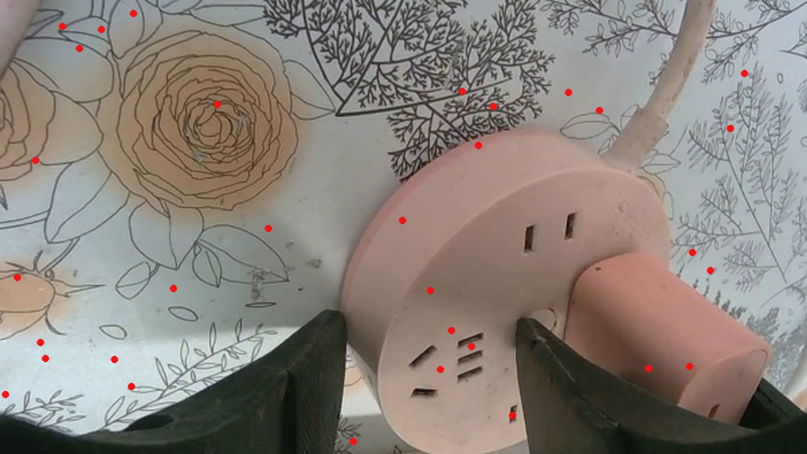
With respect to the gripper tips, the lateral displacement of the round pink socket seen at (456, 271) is 0.7 centimetres right.
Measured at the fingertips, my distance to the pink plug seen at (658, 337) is 6.0 centimetres.
